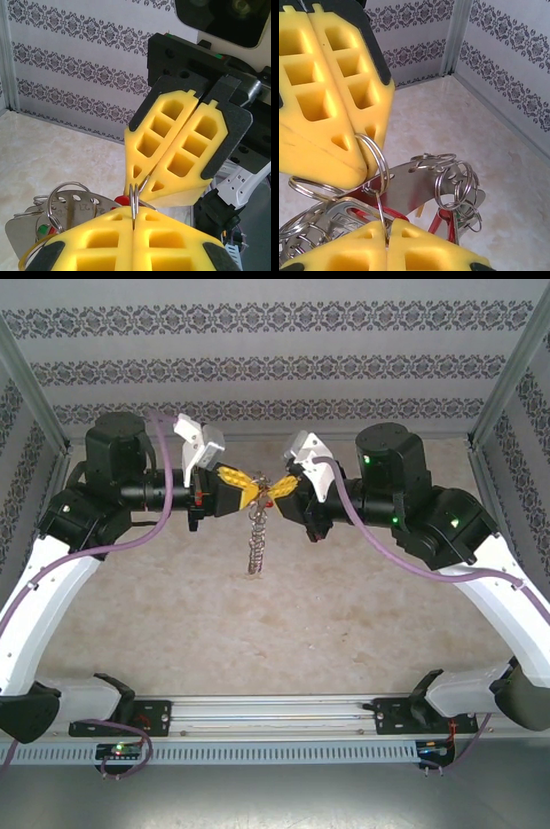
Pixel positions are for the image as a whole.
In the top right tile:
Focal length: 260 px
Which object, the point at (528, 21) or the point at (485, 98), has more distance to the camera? point at (485, 98)
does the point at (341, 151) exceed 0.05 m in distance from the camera Yes
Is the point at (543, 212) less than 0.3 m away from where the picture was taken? No
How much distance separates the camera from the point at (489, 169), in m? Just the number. 0.654
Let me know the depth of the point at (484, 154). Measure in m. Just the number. 0.686
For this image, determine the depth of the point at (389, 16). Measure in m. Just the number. 0.720
